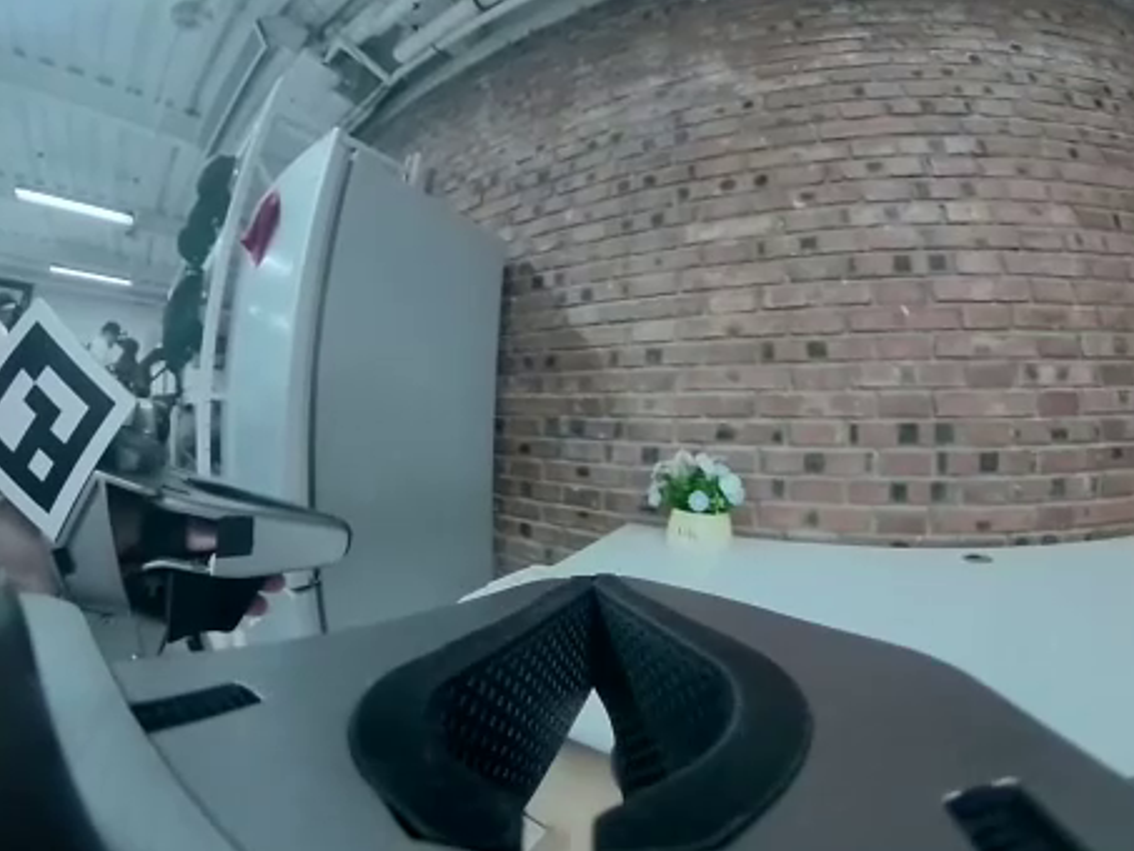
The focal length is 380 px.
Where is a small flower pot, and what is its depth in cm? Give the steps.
Location: (687, 529)
Edges: (669, 527), (732, 533)
Size in pixels = √((732 - 669)² + (533 - 527)²) = 63 px
Real size ≈ 11.6 cm
Distance from the camera = focal length · real size / size in pixels = 380 · 11.6 / 63 = 70.0 cm
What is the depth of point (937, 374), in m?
0.60
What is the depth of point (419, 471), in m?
0.73
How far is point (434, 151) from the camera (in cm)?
124.6
